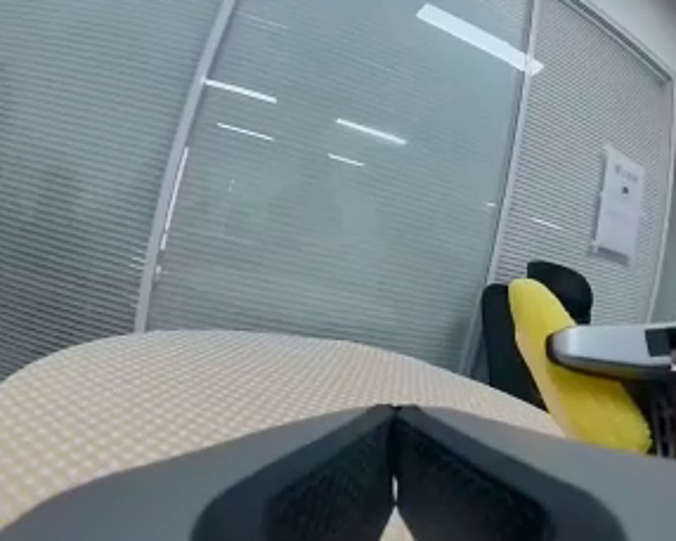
Say the depth of the point at [637, 116]. Measure in centimeters. Leave out the unit.
129.1
If I'm looking through this camera, how far away is the point at [353, 17], in centimeters? Leave out the unit.
99.3
Identify whichever of the point at [133, 86] and the point at [504, 187] lies farther from the camera.
point at [504, 187]
Depth to the point at [395, 5], please. Measure in centimeters. Leave out the unit.
101.3
depth of the point at [329, 41]
Measure in centimeters. Leave out the unit.
99.2
So how far away from us is the point at [646, 107] in this picture, in centimeters? Leave out the unit.
130.2
